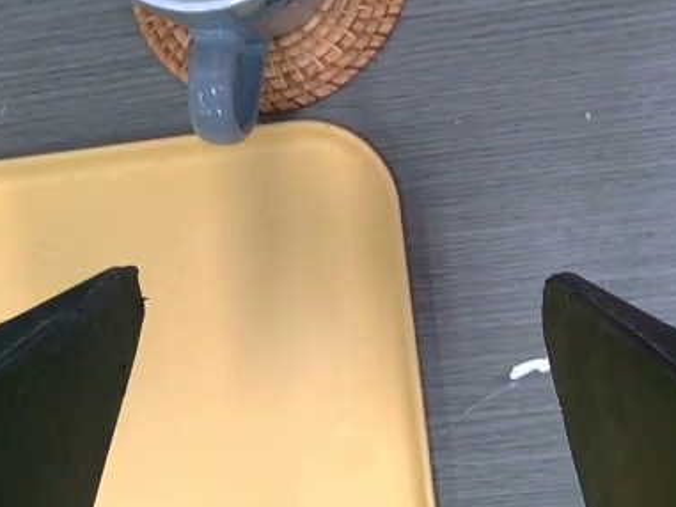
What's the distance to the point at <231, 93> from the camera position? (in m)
It's about 0.191 metres away.
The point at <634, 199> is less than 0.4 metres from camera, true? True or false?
True.
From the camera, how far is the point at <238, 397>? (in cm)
Estimated at 27.4 centimetres.
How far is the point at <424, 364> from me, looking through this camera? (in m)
I'd estimate 0.266 metres.
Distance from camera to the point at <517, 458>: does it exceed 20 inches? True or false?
False.
